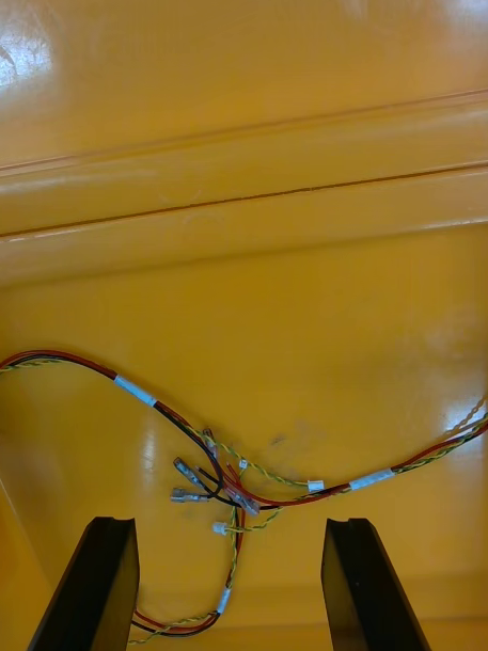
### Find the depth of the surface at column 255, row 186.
It's 0.112 metres away.

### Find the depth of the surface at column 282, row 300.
It's 0.192 metres away.

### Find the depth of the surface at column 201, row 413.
It's 0.215 metres away.

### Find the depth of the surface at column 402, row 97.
It's 0.160 metres away.

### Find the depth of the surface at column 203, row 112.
It's 0.162 metres away.

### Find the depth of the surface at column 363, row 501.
It's 0.237 metres away.

